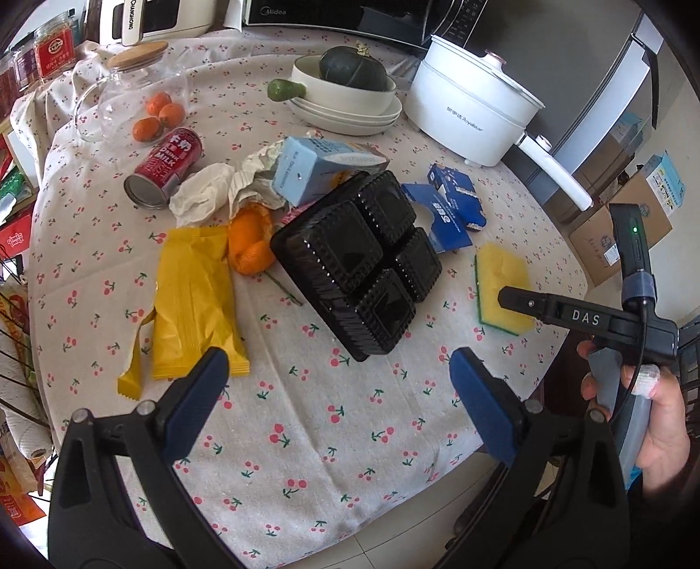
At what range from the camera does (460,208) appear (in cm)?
28.0

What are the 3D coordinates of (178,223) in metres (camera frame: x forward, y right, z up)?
(0.206, -0.142, 0.047)

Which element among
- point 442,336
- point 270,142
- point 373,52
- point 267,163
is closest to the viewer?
point 267,163

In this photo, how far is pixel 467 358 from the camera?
0.324 feet

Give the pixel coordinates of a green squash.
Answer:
[350,75]

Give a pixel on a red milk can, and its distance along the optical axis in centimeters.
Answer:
(166, 166), 19.2 centimeters

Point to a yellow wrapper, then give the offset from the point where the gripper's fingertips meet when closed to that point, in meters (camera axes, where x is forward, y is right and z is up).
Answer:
[192,302], offset (0.036, -0.101, 0.016)

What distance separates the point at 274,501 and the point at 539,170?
75.6 centimetres

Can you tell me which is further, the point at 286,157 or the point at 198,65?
the point at 198,65

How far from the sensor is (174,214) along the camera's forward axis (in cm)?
20.8

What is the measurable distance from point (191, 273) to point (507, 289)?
246 millimetres

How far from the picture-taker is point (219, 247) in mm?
200

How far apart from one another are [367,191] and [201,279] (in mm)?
133

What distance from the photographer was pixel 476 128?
1.098ft

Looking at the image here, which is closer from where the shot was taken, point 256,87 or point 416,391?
point 416,391

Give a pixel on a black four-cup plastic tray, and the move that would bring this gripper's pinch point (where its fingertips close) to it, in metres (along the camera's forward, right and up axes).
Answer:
[363,263], offset (0.037, 0.016, 0.042)

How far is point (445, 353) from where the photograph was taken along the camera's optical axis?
0.220 metres

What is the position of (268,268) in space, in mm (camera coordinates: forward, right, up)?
(219, -58, 6)

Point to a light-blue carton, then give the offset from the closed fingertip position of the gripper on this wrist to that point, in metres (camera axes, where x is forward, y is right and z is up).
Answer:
[319,166], offset (0.057, -0.014, 0.115)

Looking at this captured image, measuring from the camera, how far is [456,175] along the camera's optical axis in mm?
318

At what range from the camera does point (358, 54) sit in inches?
10.88

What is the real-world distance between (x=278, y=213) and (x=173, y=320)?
0.131 metres
